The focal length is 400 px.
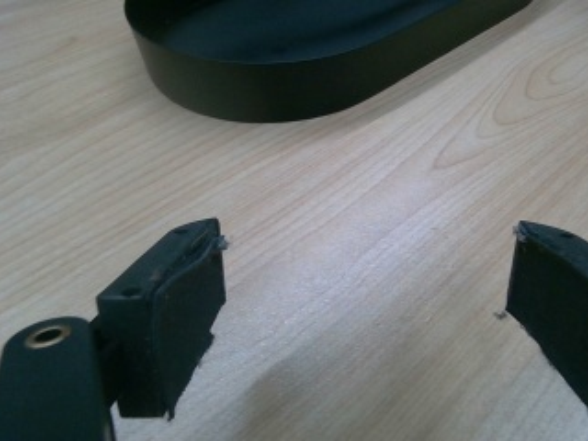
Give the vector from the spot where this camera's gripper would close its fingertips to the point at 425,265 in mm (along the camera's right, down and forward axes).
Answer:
(28, 9, 28)

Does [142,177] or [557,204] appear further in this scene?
[142,177]

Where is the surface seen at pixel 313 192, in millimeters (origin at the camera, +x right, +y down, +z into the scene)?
(8, -12, 165)

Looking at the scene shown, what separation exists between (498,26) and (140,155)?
22.5cm

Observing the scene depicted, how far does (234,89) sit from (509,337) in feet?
0.49

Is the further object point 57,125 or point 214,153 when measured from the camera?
point 57,125

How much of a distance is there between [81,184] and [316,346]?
0.406ft

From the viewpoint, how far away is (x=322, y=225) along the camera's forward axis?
155mm

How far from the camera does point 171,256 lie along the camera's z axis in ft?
0.27

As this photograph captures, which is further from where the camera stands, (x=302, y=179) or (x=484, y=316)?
(x=302, y=179)

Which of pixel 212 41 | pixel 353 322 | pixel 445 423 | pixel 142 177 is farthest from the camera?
pixel 212 41

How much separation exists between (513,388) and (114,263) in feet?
0.46

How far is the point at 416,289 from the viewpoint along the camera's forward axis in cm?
13.5

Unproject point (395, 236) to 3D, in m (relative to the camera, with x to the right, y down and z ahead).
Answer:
(0.039, 0.006, 0.149)

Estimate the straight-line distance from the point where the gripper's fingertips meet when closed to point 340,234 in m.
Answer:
0.04

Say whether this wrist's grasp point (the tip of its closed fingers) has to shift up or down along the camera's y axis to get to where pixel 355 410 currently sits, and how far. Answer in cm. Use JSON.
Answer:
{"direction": "down", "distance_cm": 4.7}

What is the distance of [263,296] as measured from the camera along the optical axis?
13.8 centimetres

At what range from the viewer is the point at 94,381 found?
5.5cm

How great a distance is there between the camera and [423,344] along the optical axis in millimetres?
123

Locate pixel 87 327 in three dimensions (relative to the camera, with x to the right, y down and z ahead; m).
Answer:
(-0.033, 0.017, 0.066)

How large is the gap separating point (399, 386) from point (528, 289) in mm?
50

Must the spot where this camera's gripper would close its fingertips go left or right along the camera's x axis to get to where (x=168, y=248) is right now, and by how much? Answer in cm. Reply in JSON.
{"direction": "left", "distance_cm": 4.5}

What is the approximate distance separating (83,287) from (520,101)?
0.21 meters

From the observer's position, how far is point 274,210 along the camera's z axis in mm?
161

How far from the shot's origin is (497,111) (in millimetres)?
189

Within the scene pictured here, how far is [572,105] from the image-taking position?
0.19 metres

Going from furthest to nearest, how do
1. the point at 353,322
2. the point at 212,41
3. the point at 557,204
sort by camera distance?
the point at 212,41 > the point at 557,204 > the point at 353,322
